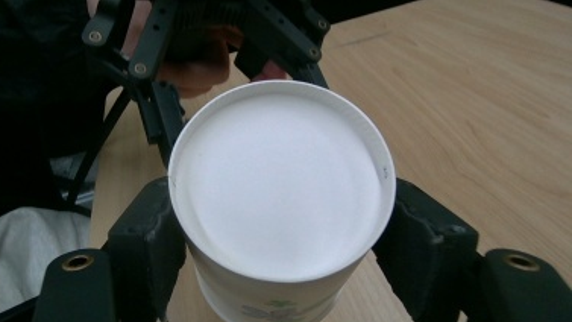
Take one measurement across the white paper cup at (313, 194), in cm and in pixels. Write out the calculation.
True size ≈ 5.4 cm
Endpoints: (187, 236), (393, 168)
Apparent size = √((393 - 187)² + (236 - 168)²) = 217 px
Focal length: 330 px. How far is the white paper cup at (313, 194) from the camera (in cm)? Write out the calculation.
Distance from the camera = focal length · true size / apparent size = 330 · 5.4 / 217 = 8.2 cm
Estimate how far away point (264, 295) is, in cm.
7.8
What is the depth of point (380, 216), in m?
0.080
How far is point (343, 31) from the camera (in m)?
0.470
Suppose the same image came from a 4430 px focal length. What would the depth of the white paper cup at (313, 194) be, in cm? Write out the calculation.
Distance from the camera = focal length · true size / apparent size = 4430 · 5.4 / 217 = 110.2 cm
